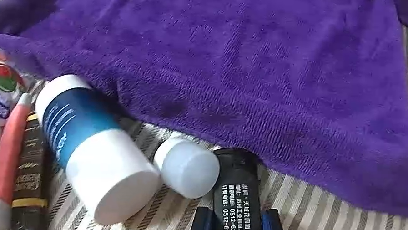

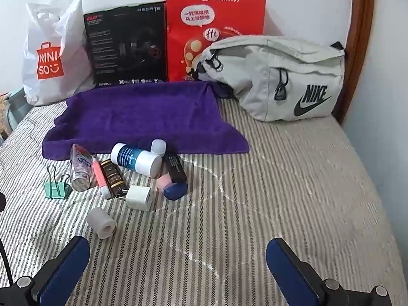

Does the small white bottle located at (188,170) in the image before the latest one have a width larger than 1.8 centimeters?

Yes.

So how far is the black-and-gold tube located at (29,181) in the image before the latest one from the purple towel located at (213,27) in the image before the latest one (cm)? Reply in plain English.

In the real scene, the black-and-gold tube located at (29,181) in the image before the latest one and the purple towel located at (213,27) in the image before the latest one are separated by 15.4 centimeters, point to point.

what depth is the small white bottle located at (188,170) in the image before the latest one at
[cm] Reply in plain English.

The depth of the small white bottle located at (188,170) in the image before the latest one is 11.3 centimeters.

